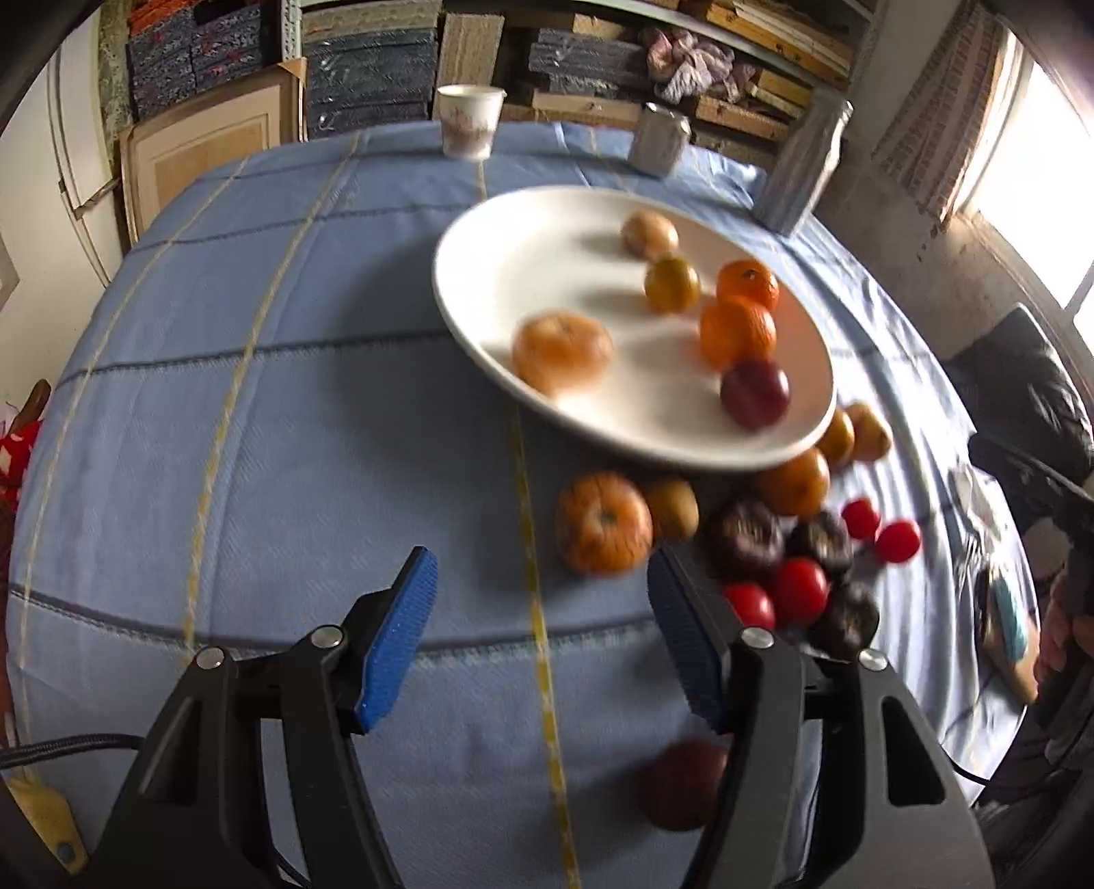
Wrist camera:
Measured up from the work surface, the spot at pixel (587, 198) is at 3.1 cm.
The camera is 16.8 cm above the work surface.
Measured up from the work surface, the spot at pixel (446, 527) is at 0.0 cm.
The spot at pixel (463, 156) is 0.0 cm above the work surface.
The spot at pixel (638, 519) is 2.8 cm above the work surface.
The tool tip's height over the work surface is 3.9 cm.
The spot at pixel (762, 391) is 4.0 cm above the work surface.
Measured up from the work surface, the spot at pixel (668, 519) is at 2.2 cm.
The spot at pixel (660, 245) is 2.4 cm above the work surface.
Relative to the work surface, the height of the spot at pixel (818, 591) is 2.5 cm.
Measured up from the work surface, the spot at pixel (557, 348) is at 4.2 cm.
